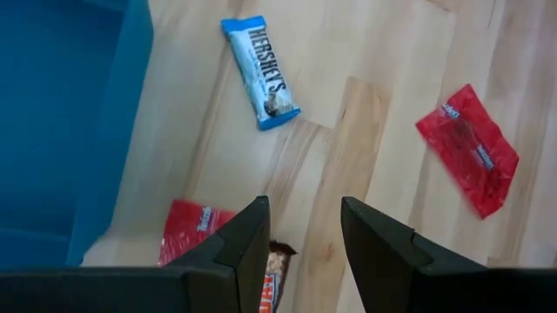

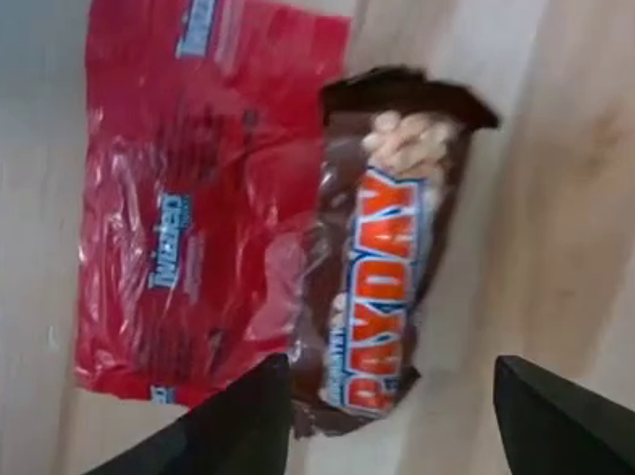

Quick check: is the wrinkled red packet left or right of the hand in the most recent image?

Left

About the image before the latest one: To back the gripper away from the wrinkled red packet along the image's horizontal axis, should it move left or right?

Left

